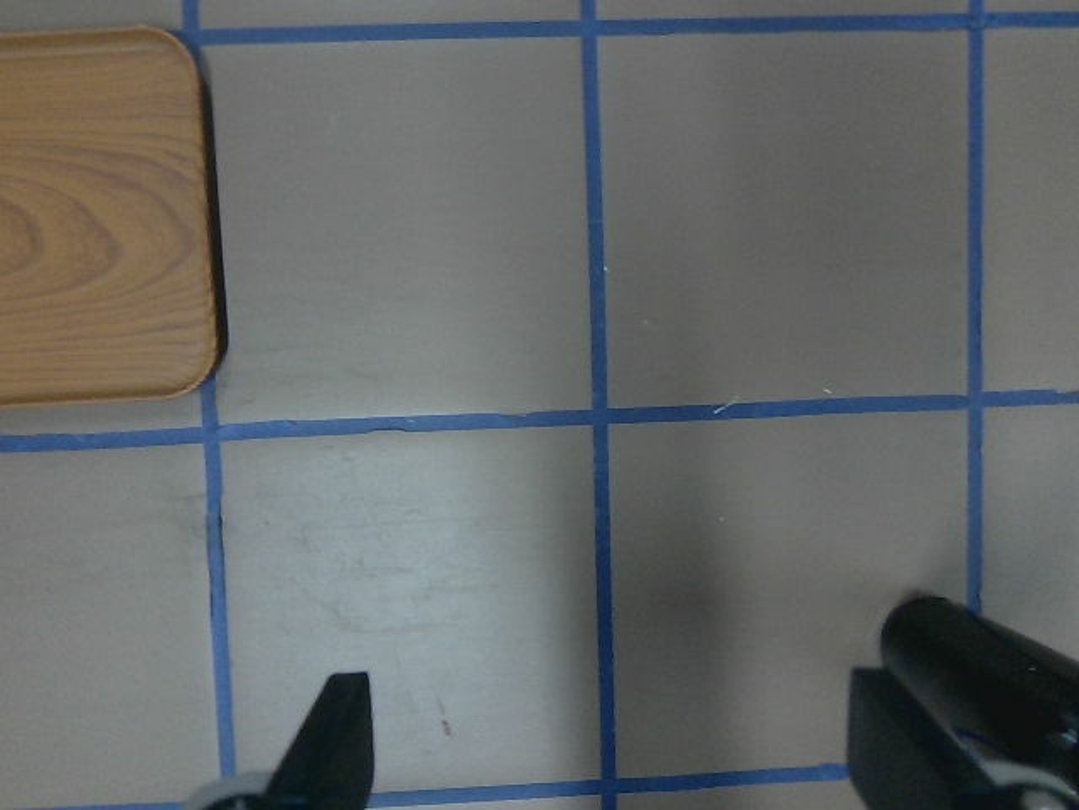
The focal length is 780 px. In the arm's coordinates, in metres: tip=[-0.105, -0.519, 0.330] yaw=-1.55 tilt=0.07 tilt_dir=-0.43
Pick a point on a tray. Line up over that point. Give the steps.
Tray: pixel (107, 237)
Where the gripper would land: (547, 477)
Offset right in the image: about -0.267 m
Offset up in the image: about 0.152 m
Image right, in the arm's axes = (cos(yaw), sin(yaw)) = (cos(-1.55), sin(-1.55)) = (0.021, -1.000)
Image up, in the arm's axes = (-sin(yaw), cos(yaw)) = (1.000, 0.021)
Move = offset right * image right + offset up * image up = -0.267 * (0.021, -1.000) + 0.152 * (1.000, 0.021) = (0.146, 0.270) m
Target = tip + move = (-0.105, -0.519) + (0.146, 0.270) = (0.041, -0.249) m
Distance to move = sqrt(0.146^2 + 0.270^2) = 0.307 m
Lined up already (within 0.02 m)? 0.307 >= 0.02, so no
